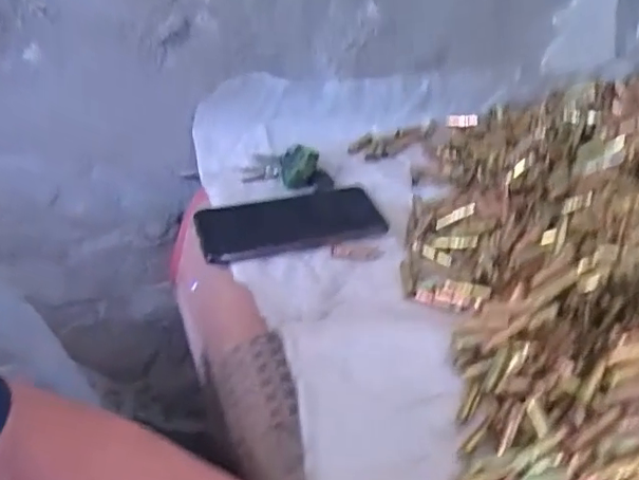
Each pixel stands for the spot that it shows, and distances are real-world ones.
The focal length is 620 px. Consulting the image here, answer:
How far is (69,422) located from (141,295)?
43.6 cm

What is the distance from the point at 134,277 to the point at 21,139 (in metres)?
0.197

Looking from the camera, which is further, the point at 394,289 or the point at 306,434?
the point at 394,289

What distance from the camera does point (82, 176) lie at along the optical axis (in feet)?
2.122

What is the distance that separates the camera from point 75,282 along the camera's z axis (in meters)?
0.707

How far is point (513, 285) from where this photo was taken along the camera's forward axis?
0.453 metres

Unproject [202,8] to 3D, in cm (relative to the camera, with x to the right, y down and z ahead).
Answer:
(-10.8, -21.3, 56.7)

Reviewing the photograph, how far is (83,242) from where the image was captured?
680 mm

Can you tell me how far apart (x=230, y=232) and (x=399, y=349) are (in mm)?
192

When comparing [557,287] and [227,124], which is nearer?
[557,287]

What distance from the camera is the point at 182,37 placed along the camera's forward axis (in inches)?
23.10

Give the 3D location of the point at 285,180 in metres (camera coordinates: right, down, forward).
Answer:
(-0.034, -0.060, 0.617)

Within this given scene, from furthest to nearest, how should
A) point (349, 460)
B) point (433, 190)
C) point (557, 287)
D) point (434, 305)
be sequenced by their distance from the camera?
point (433, 190)
point (434, 305)
point (557, 287)
point (349, 460)

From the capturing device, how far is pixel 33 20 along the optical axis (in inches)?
21.32

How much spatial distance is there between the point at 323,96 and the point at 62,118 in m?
0.267

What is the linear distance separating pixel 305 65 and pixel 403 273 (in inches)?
10.05

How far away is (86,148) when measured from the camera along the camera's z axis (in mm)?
629

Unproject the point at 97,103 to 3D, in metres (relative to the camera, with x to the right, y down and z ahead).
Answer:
(-0.217, -0.134, 0.603)

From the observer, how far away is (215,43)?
23.43 inches

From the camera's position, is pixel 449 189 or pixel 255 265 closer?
pixel 255 265

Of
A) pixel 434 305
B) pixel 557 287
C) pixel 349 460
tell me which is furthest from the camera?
pixel 434 305

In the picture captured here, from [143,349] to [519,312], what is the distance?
0.497m

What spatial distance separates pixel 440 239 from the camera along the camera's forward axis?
21.15 inches
